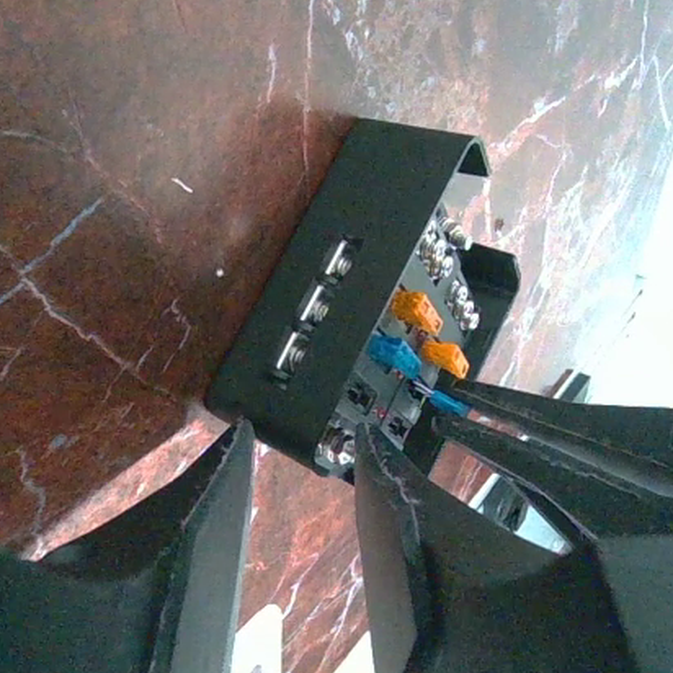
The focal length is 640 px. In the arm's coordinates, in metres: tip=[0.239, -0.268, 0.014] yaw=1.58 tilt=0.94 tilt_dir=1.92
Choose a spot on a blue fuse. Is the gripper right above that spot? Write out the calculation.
Blue fuse: at (392, 352)
Where the gripper would land: (279, 430)
Gap right in the picture ~ 0.030 m
Gap up in the picture ~ 0.011 m
Picture right, in the arm's axes = (cos(yaw), sin(yaw)) = (cos(1.58), sin(1.58)) = (-0.009, 1.000)
Picture up, in the arm's axes = (-sin(yaw), cos(yaw)) = (-1.000, -0.009)
Move = gap right * picture right + gap up * picture up = 0.030 * (-0.009, 1.000) + 0.011 * (-1.000, -0.009) = (-0.011, 0.030) m
New position = tip + move = (0.239, -0.268) + (-0.011, 0.030) = (0.228, -0.238) m
Length of the move = sqrt((-0.011)**2 + 0.030**2) = 0.032 m
Lined up (within 0.02 m)? 0.032 >= 0.02, so no
